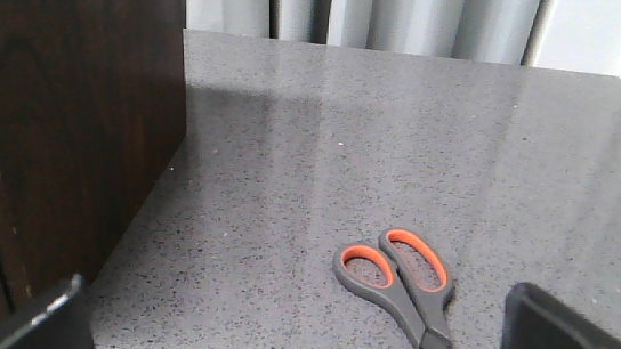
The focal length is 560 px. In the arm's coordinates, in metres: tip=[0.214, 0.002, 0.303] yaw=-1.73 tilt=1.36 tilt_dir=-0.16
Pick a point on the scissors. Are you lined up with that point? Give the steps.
Scissors: pixel (410, 299)
Going straight down, the gripper lands: below the image
Error right in the image ≈ 0.072 m
Error up in the image ≈ 0.175 m
Image right, in the arm's axes = (cos(yaw), sin(yaw)) = (cos(-1.73), sin(-1.73)) = (-0.159, -0.987)
Image up, in the arm's axes = (-sin(yaw), cos(yaw)) = (0.987, -0.159)
Move = error right × image right + error up × image up = 0.072 × (-0.159, -0.987) + 0.175 × (0.987, -0.159) = (0.161, -0.099) m
New position = tip + move = (0.214, 0.002) + (0.161, -0.099) = (0.375, -0.097) m
Length of the move = √(0.161² + (-0.099)²) = 0.189 m
Lined up (within 0.02 m)? 0.189 ≥ 0.02, so no
